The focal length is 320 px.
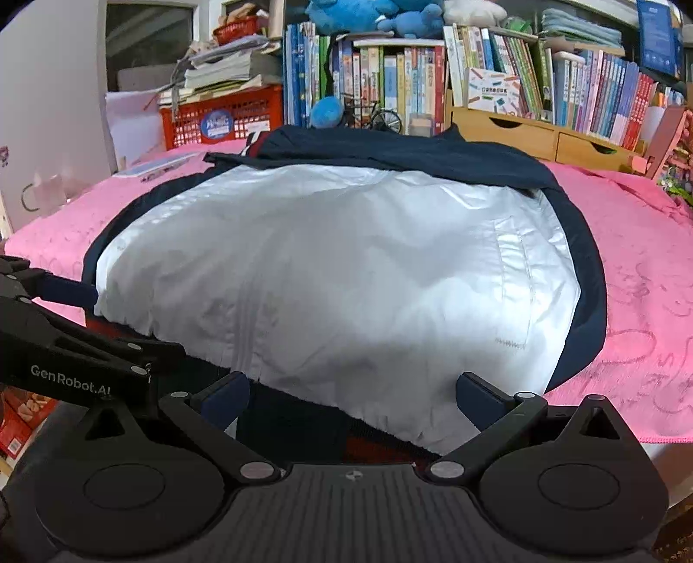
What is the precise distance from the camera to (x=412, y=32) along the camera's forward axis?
1.706 ft

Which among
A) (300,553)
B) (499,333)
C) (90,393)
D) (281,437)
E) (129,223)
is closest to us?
(300,553)

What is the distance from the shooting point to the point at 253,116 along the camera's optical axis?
647 millimetres

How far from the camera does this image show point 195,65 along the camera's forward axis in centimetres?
58.1

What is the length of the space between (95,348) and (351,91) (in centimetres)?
71.7

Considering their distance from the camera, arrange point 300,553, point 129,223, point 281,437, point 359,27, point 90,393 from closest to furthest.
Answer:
point 300,553, point 90,393, point 281,437, point 129,223, point 359,27

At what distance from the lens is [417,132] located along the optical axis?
0.620 metres

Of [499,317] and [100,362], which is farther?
[499,317]

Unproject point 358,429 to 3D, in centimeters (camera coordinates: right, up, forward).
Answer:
(0.2, -7.0, 16.4)

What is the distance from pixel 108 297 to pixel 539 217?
35.2cm

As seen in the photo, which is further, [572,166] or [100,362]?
[572,166]

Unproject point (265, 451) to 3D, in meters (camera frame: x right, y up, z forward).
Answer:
(-0.054, -0.093, 0.177)

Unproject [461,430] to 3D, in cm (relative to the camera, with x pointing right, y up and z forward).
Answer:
(5.2, -6.5, 14.4)

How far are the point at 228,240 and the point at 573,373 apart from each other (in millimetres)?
217

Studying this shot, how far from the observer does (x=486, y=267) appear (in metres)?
0.167

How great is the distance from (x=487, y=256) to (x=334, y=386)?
11.2 centimetres

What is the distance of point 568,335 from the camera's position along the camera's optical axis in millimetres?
140

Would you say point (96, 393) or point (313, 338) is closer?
point (96, 393)

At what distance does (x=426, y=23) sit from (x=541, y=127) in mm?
334

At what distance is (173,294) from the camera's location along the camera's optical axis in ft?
0.582

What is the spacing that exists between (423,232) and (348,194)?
0.069 metres

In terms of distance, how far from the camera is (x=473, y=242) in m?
0.197

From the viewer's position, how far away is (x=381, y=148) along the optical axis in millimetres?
385
